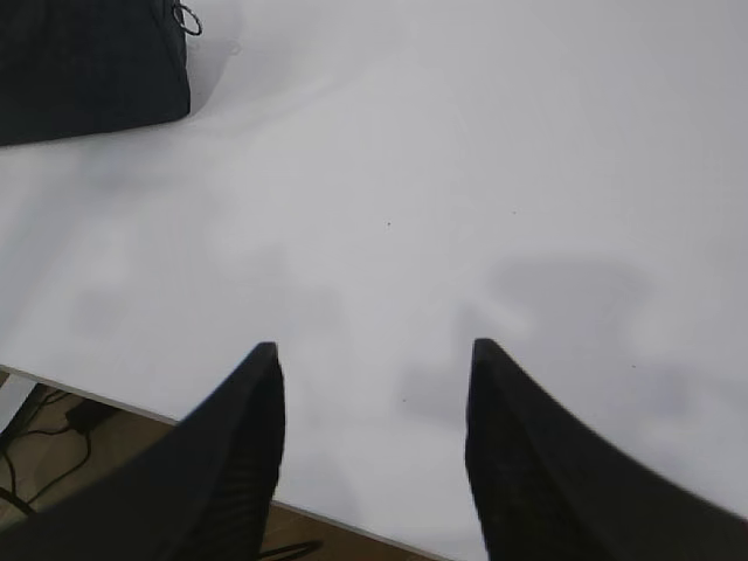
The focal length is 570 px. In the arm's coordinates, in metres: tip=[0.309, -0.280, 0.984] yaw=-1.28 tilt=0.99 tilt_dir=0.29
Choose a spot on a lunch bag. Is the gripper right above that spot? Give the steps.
Lunch bag: at (88, 64)
Spot straight below the gripper: (364, 530)
Error right in the picture ≈ -0.203 m
Error up in the picture ≈ 0.316 m
Picture right, in the arm's axes = (cos(yaw), sin(yaw)) = (cos(-1.28), sin(-1.28)) = (0.287, -0.958)
Picture up, in the arm's axes = (-sin(yaw), cos(yaw)) = (0.958, 0.287)
Move = error right × picture right + error up × picture up = -0.203 × (0.287, -0.958) + 0.316 × (0.958, 0.287) = (0.244, 0.285) m
New position = tip + move = (0.309, -0.280) + (0.244, 0.285) = (0.553, 0.005) m
Length of the move = √(0.244² + 0.285²) = 0.375 m
Lined up (within 0.02 m)? 0.375 ≥ 0.02, so no
